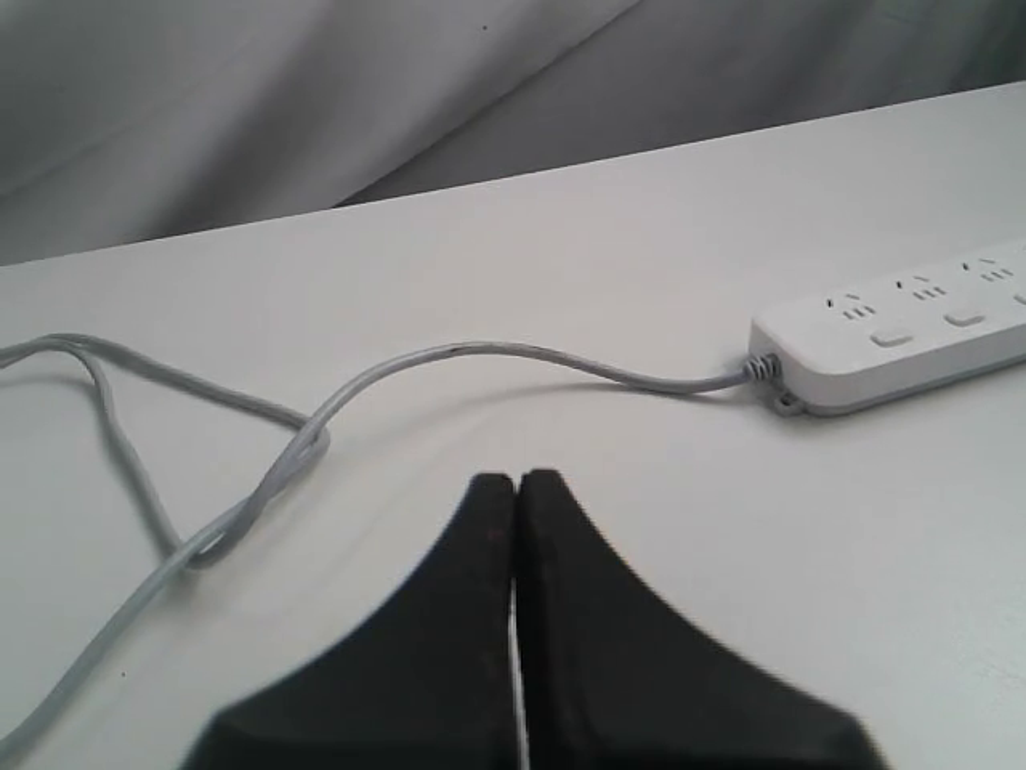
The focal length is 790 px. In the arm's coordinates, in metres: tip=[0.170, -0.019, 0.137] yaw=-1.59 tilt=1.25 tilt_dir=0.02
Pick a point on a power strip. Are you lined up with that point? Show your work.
Power strip: pixel (906, 332)
Where the gripper would land, going straight down: below the image
Error right in the image ~ 0.171 m
Error up in the image ~ 0.224 m
Image right, in the arm's axes = (cos(yaw), sin(yaw)) = (cos(-1.59), sin(-1.59)) = (-0.019, -1.000)
Image up, in the arm's axes = (-sin(yaw), cos(yaw)) = (1.000, -0.019)
Move = error right * image right + error up * image up = 0.171 * (-0.019, -1.000) + 0.224 * (1.000, -0.019) = (0.221, -0.175) m
Goal = tip + move = (0.170, -0.019) + (0.221, -0.175) = (0.391, -0.194) m
Length of the move = sqrt(0.221**2 + (-0.175)**2) = 0.282 m
Lined up (within 0.02 m)? 0.282 >= 0.02, so no
